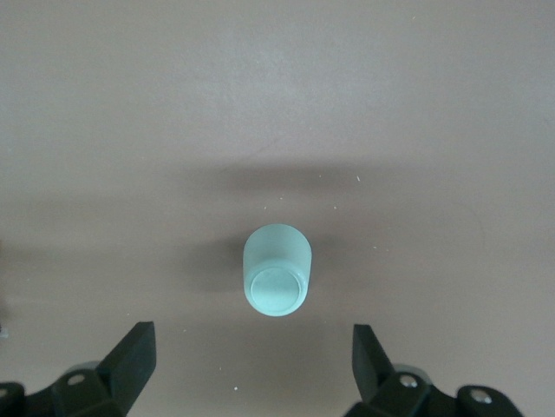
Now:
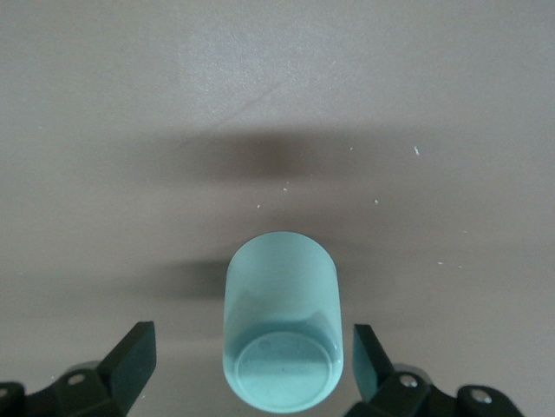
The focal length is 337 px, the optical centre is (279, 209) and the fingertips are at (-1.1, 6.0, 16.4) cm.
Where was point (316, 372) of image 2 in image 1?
[292, 292]
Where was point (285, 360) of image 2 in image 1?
[277, 285]
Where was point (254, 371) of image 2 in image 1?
[261, 289]
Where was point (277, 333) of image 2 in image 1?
[273, 268]
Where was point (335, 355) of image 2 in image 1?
[303, 285]
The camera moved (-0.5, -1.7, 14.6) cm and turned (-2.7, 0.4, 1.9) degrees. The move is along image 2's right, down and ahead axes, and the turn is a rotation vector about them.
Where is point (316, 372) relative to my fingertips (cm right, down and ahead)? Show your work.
In image 1: (292, 292)
Lens distortion: small
With the camera's turn undone = (292, 292) rotated by (2.7, -0.4, -1.9) degrees = (292, 275)
Shift in y = 275 - 372 = -97 px
Pixels from centre = 275 - 209 = 66 px
Depth = (focal length · move down - pixels from centre · move ahead) / shift = (337 · (-1.7) - 66 · 14.6) / (-97) = (-572.9 - 963.6) / (-97) = -1536.5 / (-97) = 15.8 cm
Right of the camera = (x - centre x) · depth / focal length = (316 - 279) · 15.8 / 337 = 1.7 cm
Down from the camera = (y - centre y) · depth / focal length = (372 - 209) · 15.8 / 337 = 7.6 cm
Offset = (right, down, depth) - fingertips = (1.7, 7.6, 15.8) - (-1.1, 6.0, 16.4) = (2.8, 1.6, -0.6) cm
Between the fingers? maybe
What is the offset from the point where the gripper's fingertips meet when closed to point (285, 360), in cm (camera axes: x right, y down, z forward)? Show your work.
In image 1: (277, 285)
Lens distortion: small
With the camera's turn undone = (277, 285) rotated by (2.7, -0.4, -1.9) degrees = (277, 269)
Shift in y = 269 - 360 = -91 px
Pixels from centre = 269 - 209 = 60 px
Depth = (focal length · move down - pixels from centre · move ahead) / shift = (337 · (-1.7) - 60 · 14.6) / (-91) = (-572.9 - 876) / (-91) = -1448.9 / (-91) = 15.9 cm
Right of the camera = (x - centre x) · depth / focal length = (285 - 279) · 15.9 / 337 = 0.3 cm
Down from the camera = (y - centre y) · depth / focal length = (360 - 209) · 15.9 / 337 = 7.1 cm
Offset = (right, down, depth) - fingertips = (0.3, 7.1, 15.9) - (-1.1, 6.0, 16.4) = (1.4, 1.1, -0.5) cm
Between the fingers? maybe
